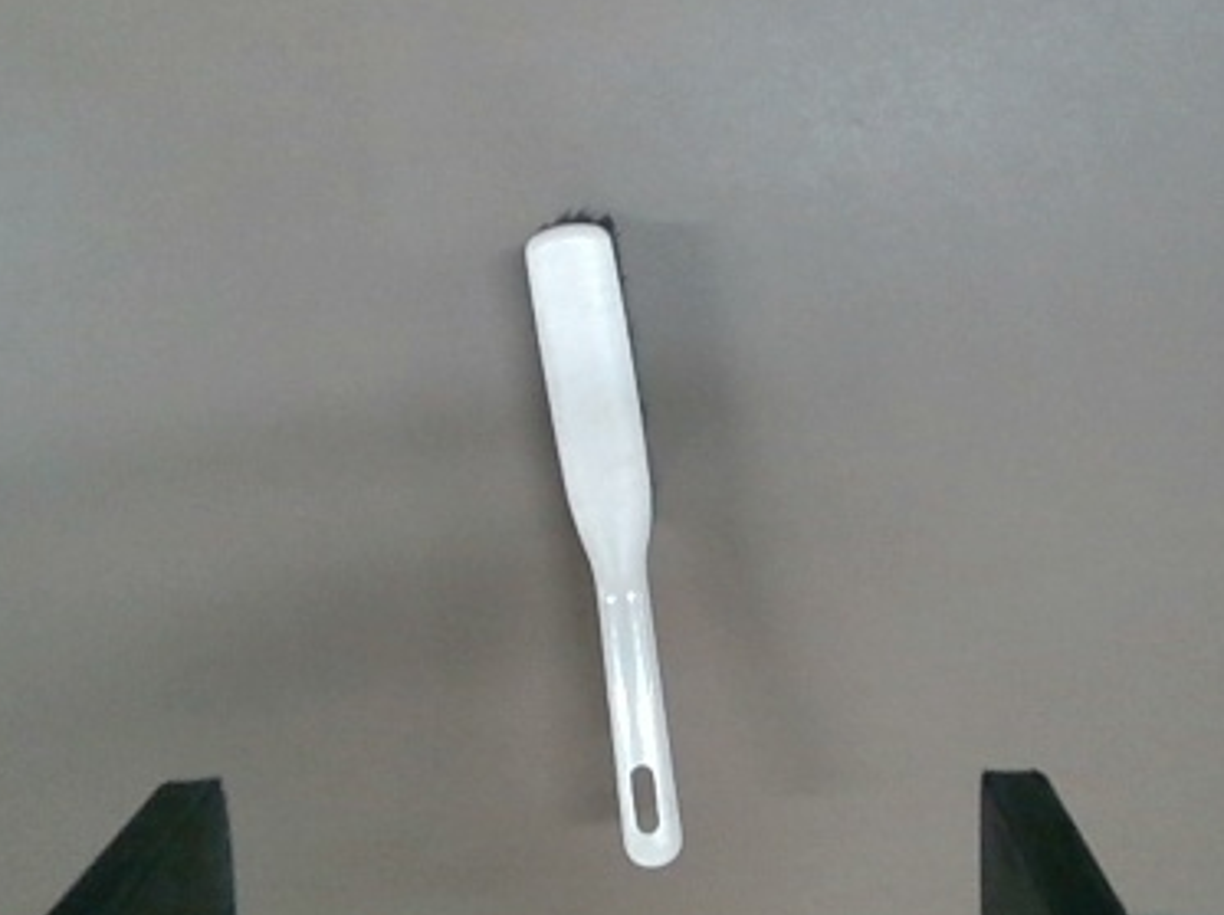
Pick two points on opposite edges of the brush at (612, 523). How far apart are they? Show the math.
Physical span ~ 27.6 cm
Edge pixels: (564, 219), (667, 860)
Apparent span = sqrt((667 - 564)**2 + (860 - 219)**2) = 649 px
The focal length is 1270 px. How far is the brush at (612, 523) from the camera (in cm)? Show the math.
Distance = focal length * physical span / apparent span = 1270 * 27.6 / 649 = 54.0 cm
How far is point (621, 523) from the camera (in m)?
0.552
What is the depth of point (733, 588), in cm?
60.8
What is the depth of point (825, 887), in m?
0.621
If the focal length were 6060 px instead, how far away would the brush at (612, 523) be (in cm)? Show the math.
Distance = focal length * physical span / apparent span = 6060 * 27.6 / 649 = 257.7 cm
